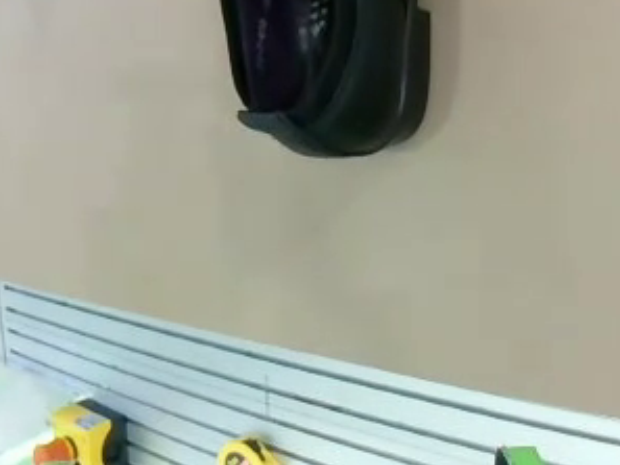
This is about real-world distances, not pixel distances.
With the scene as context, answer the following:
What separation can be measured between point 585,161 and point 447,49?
0.305ft

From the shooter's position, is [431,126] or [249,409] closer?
[431,126]

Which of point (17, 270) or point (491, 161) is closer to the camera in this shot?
point (491, 161)

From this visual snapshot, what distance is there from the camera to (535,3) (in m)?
0.350

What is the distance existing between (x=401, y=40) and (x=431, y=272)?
0.431 ft

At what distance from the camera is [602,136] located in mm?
341

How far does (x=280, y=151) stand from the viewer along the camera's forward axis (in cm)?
46.2

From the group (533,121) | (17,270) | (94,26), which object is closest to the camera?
(533,121)

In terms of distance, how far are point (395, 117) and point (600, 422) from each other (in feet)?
0.934

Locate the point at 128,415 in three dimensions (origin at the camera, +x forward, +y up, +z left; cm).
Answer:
(83.2, -21.0, 20.7)

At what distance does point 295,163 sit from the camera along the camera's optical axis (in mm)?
456

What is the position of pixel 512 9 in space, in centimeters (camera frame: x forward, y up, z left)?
(35.8, 11.1, -10.1)

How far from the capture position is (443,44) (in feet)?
1.260

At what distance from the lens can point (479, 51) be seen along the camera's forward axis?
0.373m

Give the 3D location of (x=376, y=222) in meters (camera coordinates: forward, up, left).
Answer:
(0.428, 0.006, -0.038)

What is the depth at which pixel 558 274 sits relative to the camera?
1.200 ft

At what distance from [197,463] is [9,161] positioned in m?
0.367

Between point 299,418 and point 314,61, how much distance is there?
1.336 ft

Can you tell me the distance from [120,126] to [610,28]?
0.357 meters

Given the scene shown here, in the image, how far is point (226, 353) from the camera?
71.4 cm

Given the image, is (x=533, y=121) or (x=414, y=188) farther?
(x=414, y=188)

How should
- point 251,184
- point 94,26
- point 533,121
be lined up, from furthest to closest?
1. point 94,26
2. point 251,184
3. point 533,121

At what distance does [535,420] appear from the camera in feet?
1.735
